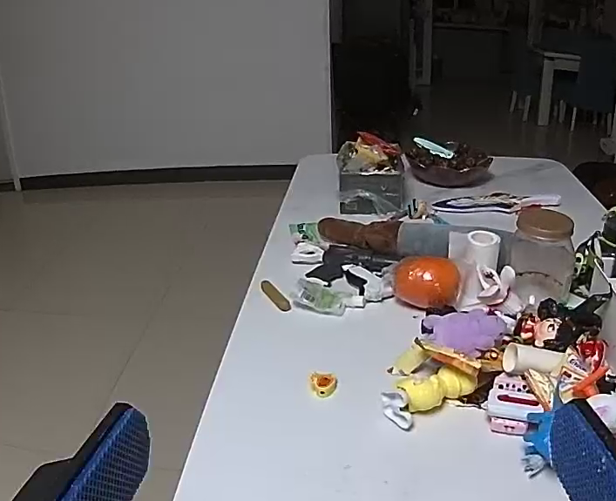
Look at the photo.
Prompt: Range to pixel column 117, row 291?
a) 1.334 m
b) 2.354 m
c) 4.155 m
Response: b

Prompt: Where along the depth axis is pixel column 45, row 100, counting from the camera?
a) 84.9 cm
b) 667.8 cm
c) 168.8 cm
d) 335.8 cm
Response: d

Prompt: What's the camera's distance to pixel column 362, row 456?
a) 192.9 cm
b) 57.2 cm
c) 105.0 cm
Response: b

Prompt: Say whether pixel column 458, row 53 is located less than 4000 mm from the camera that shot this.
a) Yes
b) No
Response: b

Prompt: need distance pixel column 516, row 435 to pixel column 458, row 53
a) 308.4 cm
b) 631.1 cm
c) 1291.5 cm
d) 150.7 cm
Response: b

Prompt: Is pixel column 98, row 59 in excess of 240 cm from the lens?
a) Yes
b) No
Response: a

